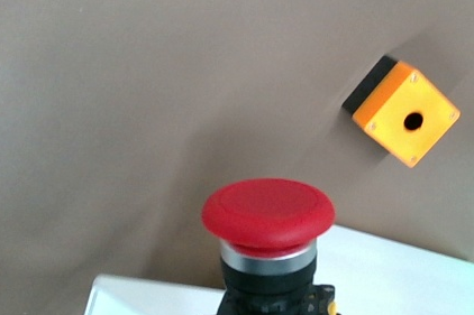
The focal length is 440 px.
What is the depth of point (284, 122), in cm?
46.0
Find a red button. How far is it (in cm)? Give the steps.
Position in the image: (265, 216)
Edges: (202, 217), (334, 217)
Apparent size = 334 − 202 = 132 px
True size ≈ 3.9 cm
Depth = focal length × true size ÷ apparent size = 440 × 3.9 ÷ 132 = 13.0 cm
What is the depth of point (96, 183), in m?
0.438
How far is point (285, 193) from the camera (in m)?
0.140
